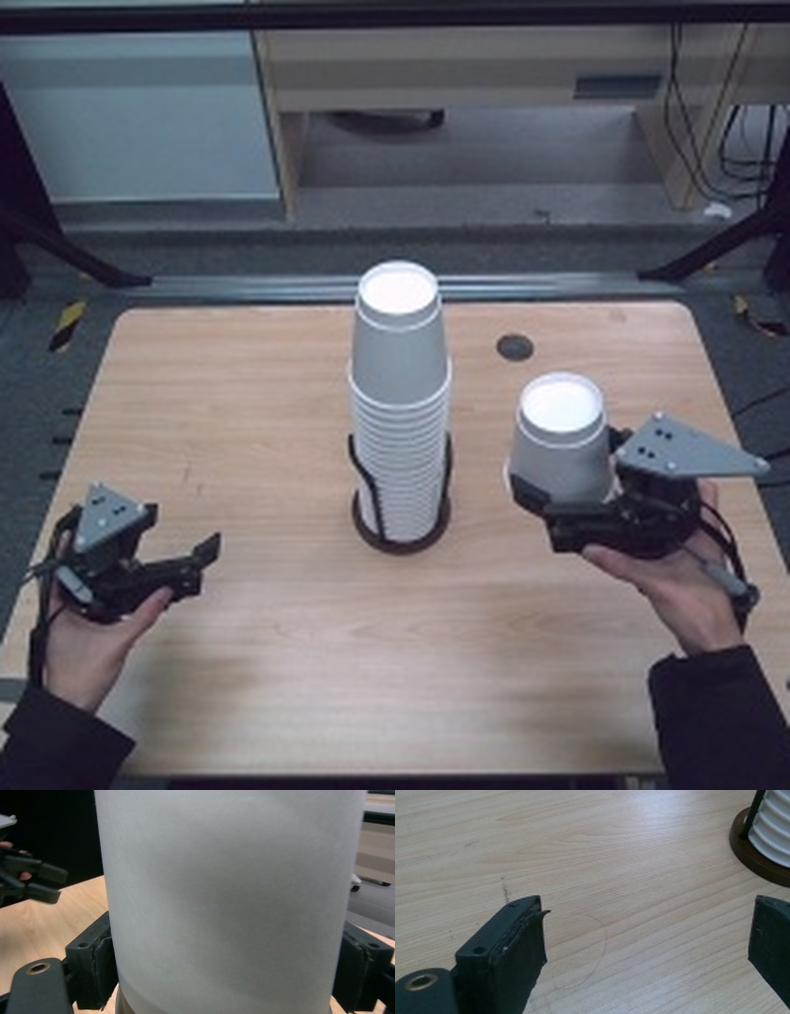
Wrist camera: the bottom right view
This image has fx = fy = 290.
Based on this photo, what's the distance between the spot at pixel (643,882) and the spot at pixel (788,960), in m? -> 0.168 m
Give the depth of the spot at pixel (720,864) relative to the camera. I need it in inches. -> 9.8 in
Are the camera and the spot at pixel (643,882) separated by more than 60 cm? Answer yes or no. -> No
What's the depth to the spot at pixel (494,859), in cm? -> 26.6 cm
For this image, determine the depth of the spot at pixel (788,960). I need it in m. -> 0.077 m
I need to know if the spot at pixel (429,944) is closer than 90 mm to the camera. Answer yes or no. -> No
